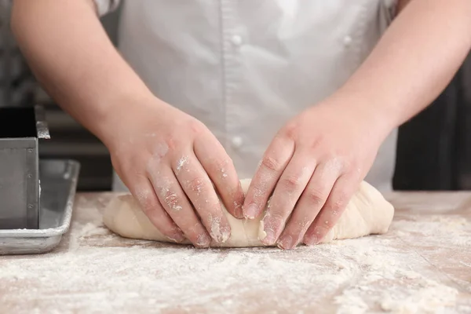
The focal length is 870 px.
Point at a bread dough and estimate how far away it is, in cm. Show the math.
Position in the image: (250, 231)
Endpoints: (104, 221), (393, 214)
Span in pixels = sqrt((393 - 104)^2 + (221 - 214)^2) = 289 px
Actual span: about 29.0 cm
Distance = focal length * actual span / span in pixels = 870 * 29.0 / 289 = 87.3 cm
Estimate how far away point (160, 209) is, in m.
0.82
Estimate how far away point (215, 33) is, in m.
1.00
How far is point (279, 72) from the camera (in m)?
1.01
